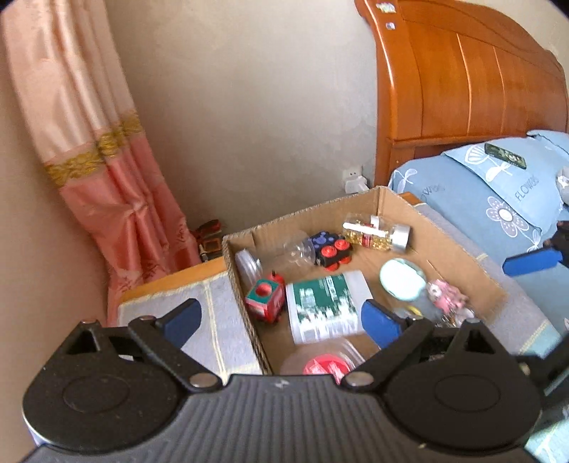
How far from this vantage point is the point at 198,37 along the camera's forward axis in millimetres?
568

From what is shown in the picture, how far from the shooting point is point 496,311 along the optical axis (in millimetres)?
195

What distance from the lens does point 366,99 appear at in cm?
80.7

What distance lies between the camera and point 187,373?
0.062 m

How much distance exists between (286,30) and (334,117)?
347 millimetres

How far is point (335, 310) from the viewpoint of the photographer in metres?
0.241

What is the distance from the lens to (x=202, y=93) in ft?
2.231

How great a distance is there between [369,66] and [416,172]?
402 millimetres

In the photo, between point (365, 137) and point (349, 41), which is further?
point (365, 137)

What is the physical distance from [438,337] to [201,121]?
2.696 ft

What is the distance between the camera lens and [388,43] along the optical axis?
1.854 feet

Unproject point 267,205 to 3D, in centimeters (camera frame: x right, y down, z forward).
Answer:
(-5.3, -12.7, 99.5)

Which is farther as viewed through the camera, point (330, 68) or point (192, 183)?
point (192, 183)

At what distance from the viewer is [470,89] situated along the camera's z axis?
2.156ft

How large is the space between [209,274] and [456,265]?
1.119 feet

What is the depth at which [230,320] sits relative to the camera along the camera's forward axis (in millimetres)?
319

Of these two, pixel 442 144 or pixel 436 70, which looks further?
pixel 442 144

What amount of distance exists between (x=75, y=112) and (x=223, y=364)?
48.4 centimetres

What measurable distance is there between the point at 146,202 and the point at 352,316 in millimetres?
541

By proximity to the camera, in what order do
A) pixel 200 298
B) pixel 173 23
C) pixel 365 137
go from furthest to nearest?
pixel 365 137 → pixel 173 23 → pixel 200 298

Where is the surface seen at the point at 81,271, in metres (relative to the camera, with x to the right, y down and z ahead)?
(-0.471, 0.077, 0.491)

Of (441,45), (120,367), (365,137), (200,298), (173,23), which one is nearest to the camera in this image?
(120,367)

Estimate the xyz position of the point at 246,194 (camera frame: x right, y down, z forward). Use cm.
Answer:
(-12.7, -15.8, 94.0)
